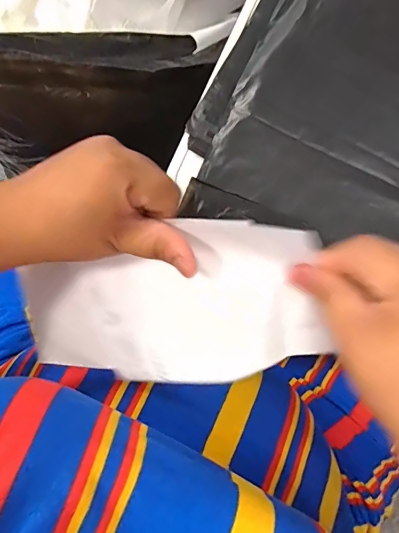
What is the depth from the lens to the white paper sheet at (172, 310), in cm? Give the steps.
Edges: (21, 285), (320, 246)
Physical span across the line of sight: about 18.6 cm
Apparent span = sqrt((320 - 21)^2 + (285 - 246)^2) = 302 px
Focal length: about 400 px
Distance = focal length * physical span / apparent span = 400 * 18.6 / 302 = 24.6 cm
